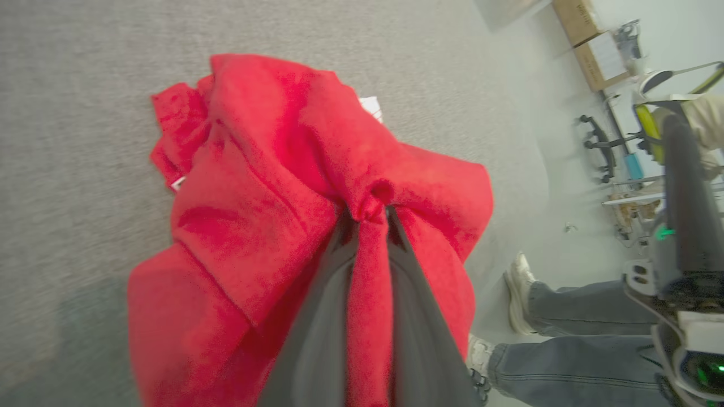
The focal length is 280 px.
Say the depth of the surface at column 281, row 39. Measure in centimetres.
18.8 centimetres.
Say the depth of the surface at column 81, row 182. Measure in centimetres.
10.6 centimetres.
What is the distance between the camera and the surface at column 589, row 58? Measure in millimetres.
2481 millimetres.
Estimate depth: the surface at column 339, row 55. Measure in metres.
0.220 metres.
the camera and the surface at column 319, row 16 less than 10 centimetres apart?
Nope.
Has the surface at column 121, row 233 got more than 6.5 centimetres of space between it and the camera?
Yep.
